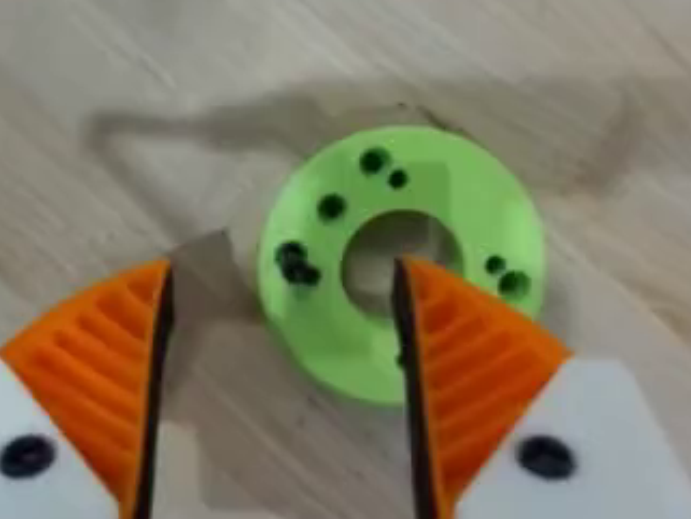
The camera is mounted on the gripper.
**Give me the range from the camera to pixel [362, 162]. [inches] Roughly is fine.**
10 inches

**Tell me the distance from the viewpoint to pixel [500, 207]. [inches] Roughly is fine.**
10 inches

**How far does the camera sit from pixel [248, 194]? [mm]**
260 millimeters

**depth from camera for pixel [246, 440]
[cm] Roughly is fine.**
27 centimeters

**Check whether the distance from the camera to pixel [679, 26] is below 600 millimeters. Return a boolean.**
True

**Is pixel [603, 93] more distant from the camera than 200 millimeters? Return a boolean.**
True

